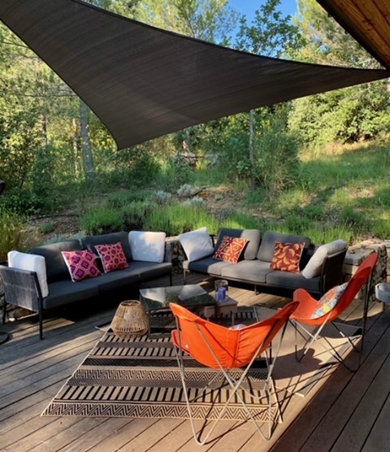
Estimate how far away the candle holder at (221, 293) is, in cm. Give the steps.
Edge pixels: (221, 279), (221, 303)
Physical size: about 23.7 cm
Apparent size = 303 - 279 = 24 px
Focal length: about 380 px
Distance from the camera = focal length * physical size / apparent size = 380 * 23.7 / 24 = 375.2 cm
